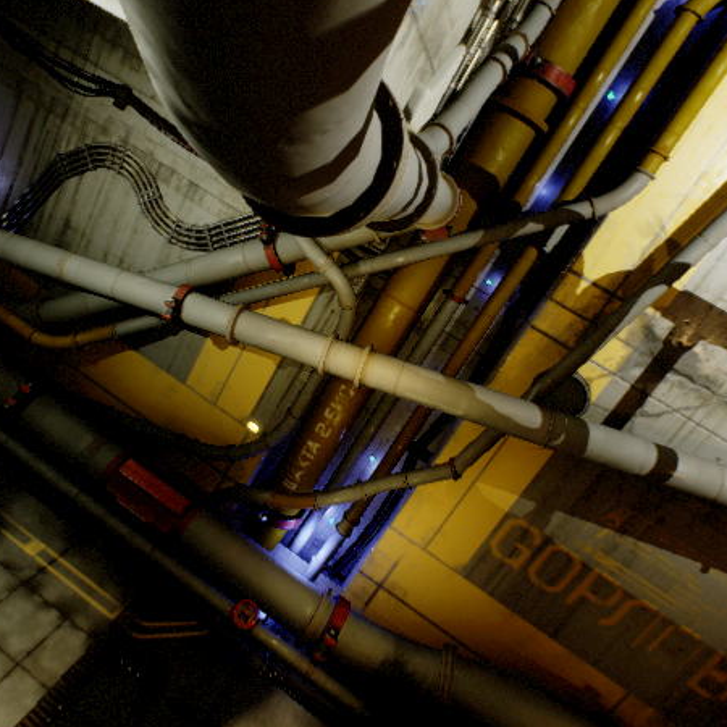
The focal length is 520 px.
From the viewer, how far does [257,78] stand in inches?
29.1

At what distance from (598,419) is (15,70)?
11.2 meters

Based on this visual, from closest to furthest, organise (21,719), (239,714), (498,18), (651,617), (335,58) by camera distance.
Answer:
(335,58)
(498,18)
(21,719)
(239,714)
(651,617)

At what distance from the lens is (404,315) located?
7730mm

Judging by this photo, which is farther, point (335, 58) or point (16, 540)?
point (16, 540)

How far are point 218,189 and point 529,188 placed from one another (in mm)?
4782

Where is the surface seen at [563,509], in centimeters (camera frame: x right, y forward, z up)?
(299, 820, -216)

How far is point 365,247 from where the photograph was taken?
7.75m

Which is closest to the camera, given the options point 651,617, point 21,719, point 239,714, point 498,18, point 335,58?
point 335,58

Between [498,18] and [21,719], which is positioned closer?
[498,18]

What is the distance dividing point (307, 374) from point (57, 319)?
4.41 meters

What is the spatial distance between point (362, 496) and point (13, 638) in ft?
15.8

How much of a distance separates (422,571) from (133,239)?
748 centimetres

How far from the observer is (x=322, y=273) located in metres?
7.68

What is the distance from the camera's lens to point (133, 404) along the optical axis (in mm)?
9520

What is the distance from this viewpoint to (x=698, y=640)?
826cm

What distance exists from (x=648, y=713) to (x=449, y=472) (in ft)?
16.0

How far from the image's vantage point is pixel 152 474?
8.58 m

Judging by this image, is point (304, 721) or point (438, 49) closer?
point (438, 49)

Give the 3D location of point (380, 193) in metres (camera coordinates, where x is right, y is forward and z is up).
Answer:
(0.06, 1.76, 0.60)

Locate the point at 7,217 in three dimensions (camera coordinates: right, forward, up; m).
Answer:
(-6.60, 9.04, 2.71)

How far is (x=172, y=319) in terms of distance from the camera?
23.9 feet

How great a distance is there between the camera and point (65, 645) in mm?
6672
